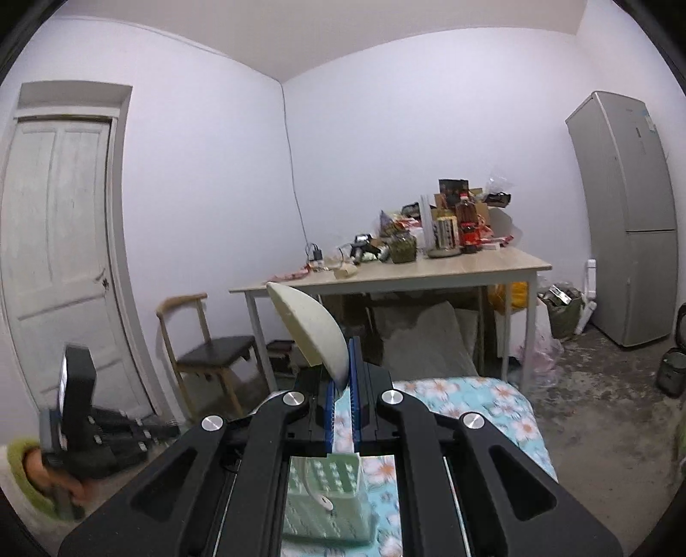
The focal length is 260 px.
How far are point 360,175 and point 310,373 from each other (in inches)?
88.66

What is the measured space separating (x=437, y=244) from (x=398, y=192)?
3.378 ft

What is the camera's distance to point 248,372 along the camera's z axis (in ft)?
5.714

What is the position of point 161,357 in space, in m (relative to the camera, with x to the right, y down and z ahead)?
(-0.985, 0.414, 1.172)

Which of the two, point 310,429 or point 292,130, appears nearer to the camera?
point 310,429

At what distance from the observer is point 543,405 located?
0.873 meters

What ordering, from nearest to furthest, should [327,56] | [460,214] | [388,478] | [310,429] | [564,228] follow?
[310,429] < [388,478] < [460,214] < [564,228] < [327,56]

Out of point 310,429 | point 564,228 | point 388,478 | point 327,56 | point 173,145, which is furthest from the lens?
point 327,56

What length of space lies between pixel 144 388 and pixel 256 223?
4.786 ft

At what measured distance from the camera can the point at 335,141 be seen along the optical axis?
2160mm

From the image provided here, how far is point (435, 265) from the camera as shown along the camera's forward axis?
2.973 ft

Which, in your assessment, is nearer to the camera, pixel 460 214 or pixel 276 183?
pixel 460 214

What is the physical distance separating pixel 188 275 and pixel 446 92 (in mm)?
2380

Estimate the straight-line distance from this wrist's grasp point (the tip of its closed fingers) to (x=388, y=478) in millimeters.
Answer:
323

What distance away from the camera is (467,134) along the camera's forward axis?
166.5 centimetres

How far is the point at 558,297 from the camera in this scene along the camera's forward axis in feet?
4.306

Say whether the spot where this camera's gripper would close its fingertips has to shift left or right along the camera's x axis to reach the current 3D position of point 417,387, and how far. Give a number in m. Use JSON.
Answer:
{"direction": "right", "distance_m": 0.164}

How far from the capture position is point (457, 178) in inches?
70.35

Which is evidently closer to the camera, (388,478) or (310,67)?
(388,478)

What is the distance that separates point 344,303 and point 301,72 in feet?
8.134

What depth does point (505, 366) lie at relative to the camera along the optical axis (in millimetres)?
1147

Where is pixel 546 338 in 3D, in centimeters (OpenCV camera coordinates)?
(115.7, 31.2, 111.8)

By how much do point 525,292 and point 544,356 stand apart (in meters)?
0.447

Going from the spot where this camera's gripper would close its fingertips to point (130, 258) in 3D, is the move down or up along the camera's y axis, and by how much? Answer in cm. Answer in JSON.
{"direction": "up", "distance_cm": 16.4}

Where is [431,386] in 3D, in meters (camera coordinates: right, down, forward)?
(0.196, 0.221, 0.508)

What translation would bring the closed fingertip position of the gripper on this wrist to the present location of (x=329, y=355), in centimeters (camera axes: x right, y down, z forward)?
(-0.5, -1.1, -3.7)

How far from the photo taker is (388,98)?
73.74 inches
